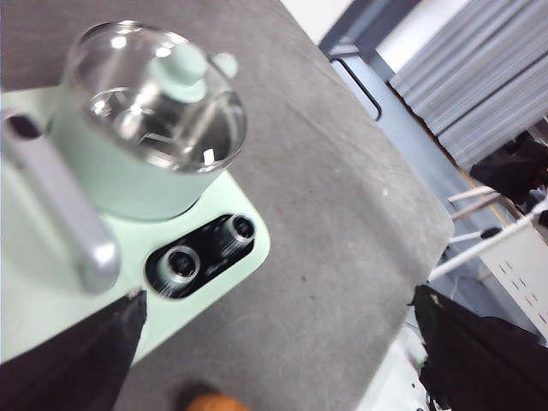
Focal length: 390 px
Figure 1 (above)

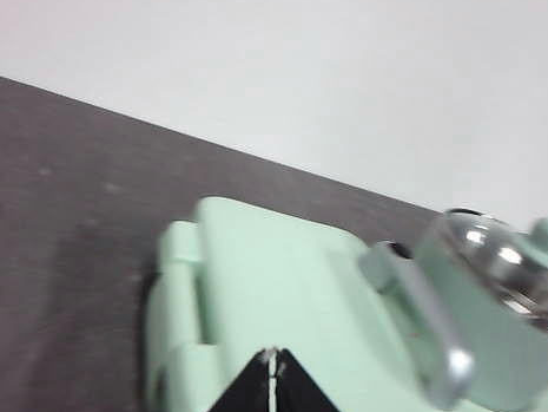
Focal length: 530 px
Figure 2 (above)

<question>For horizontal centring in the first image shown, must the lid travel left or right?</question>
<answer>Right.</answer>
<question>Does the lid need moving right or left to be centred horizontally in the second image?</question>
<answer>Left.</answer>
